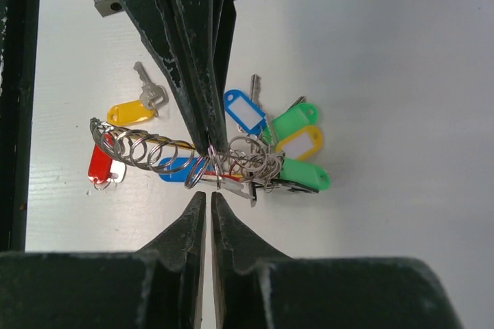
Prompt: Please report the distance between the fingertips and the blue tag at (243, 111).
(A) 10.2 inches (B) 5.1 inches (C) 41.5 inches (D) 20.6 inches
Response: (B)

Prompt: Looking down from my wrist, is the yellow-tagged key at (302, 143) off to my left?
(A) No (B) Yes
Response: (A)

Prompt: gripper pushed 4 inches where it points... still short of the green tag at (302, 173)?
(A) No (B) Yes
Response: (A)

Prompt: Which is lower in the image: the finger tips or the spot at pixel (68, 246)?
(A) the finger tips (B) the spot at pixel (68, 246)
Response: (B)

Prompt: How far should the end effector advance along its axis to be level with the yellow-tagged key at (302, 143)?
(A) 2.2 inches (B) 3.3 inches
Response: (B)

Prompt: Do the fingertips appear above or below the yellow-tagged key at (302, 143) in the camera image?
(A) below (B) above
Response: (A)

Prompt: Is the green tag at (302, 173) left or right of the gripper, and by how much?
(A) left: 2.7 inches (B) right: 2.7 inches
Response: (B)

